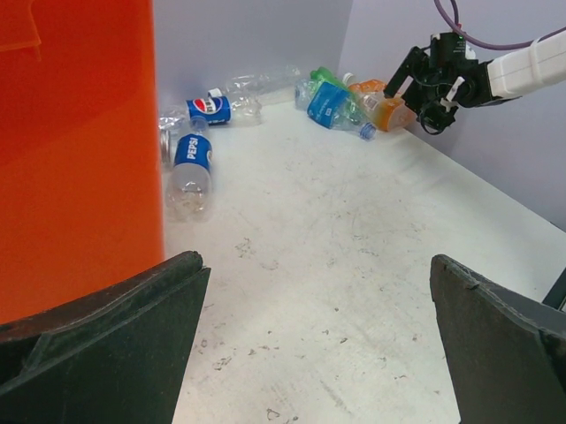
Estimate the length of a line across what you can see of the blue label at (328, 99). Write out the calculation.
True size: about 8.6 cm
Endpoints: (317, 122), (336, 86)
Size in the image = sqrt((336 - 317)^2 + (122 - 86)^2) = 41 px
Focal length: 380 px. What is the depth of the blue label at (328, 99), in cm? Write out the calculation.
Distance from the camera = focal length * true size / size in the image = 380 * 8.6 / 41 = 79.7 cm
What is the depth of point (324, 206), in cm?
65.0
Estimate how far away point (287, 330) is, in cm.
47.4
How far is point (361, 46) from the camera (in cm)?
95.9
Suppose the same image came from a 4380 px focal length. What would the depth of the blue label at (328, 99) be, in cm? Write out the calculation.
Distance from the camera = focal length * true size / size in the image = 4380 * 8.6 / 41 = 918.7 cm
